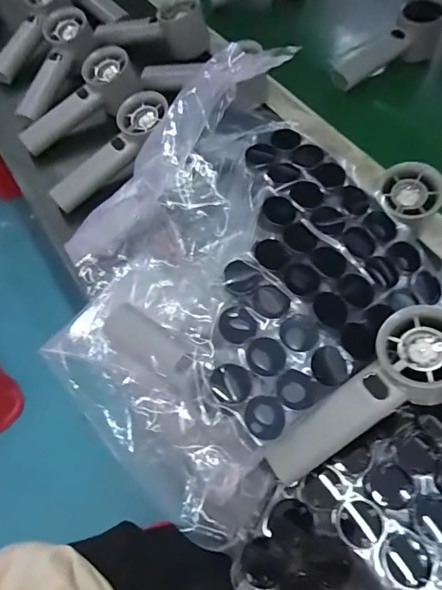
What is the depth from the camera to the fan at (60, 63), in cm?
56.2
